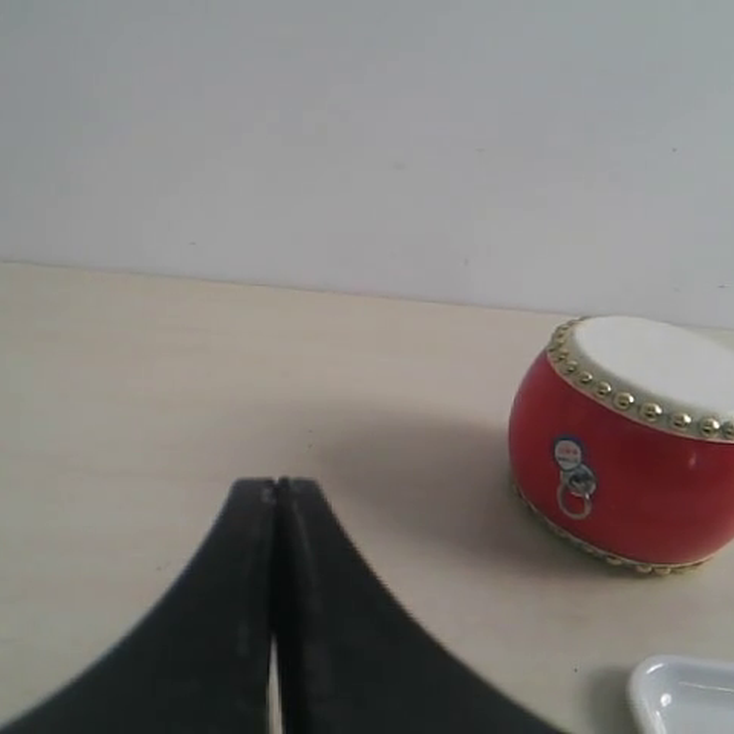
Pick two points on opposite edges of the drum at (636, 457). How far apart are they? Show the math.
Real size ≈ 14.2 cm
Endpoints: (603, 559), (679, 330)
Size in the image = √((679 - 603)² + (559 - 330)²) = 241 px
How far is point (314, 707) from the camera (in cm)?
6.2
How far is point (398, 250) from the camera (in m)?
0.696
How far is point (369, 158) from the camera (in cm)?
65.1
